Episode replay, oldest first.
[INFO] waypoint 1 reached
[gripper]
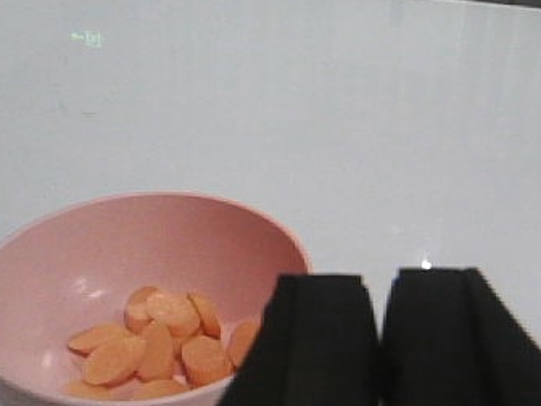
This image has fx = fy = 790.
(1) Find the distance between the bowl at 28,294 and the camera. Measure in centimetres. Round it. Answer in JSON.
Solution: {"value_cm": 37}
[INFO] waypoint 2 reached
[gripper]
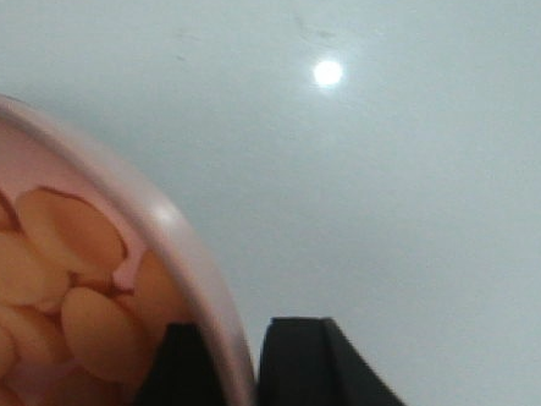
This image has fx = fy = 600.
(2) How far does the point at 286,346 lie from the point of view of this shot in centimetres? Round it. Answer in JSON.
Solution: {"value_cm": 11}
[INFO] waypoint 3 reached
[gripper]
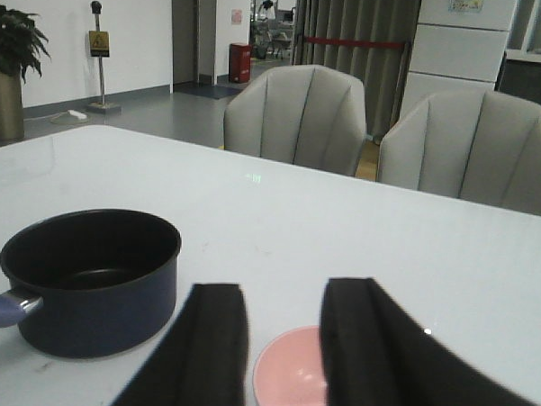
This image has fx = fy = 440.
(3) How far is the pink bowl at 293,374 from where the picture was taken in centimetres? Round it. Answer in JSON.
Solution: {"value_cm": 42}
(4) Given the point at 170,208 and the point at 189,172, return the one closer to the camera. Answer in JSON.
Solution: {"value": "point at 170,208"}
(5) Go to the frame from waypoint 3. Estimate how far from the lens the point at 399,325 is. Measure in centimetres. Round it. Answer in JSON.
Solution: {"value_cm": 9}
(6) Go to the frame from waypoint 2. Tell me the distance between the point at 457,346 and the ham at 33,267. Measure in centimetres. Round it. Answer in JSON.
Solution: {"value_cm": 22}
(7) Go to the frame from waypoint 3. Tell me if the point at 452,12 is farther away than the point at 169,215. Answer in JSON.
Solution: {"value": true}
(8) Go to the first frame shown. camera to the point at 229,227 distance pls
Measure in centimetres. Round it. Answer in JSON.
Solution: {"value_cm": 39}
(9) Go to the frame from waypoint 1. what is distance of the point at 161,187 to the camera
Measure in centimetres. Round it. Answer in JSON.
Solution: {"value_cm": 51}
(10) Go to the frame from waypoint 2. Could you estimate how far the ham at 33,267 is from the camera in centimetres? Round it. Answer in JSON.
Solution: {"value_cm": 14}
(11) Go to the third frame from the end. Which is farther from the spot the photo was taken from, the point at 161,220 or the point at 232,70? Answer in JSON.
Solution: {"value": "point at 232,70"}
